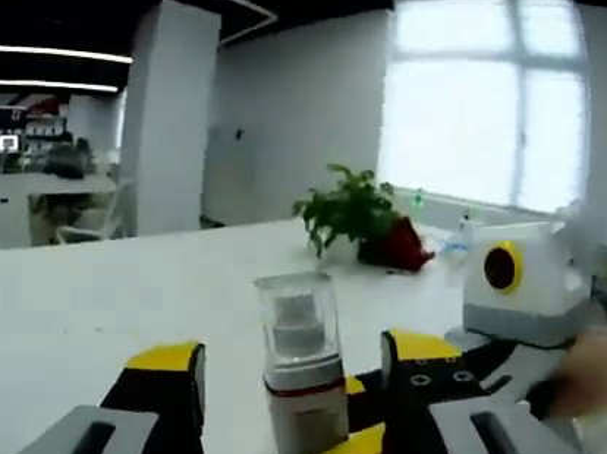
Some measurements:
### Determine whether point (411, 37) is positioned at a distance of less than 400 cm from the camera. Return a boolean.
true

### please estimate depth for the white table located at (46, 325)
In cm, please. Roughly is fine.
46 cm, roughly.

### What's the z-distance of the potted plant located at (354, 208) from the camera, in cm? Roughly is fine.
I'd say 104 cm.

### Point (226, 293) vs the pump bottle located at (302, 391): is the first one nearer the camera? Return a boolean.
false

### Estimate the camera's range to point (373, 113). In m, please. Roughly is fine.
It's 2.53 m away.

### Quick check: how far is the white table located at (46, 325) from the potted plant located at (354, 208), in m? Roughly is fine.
Roughly 0.96 m.

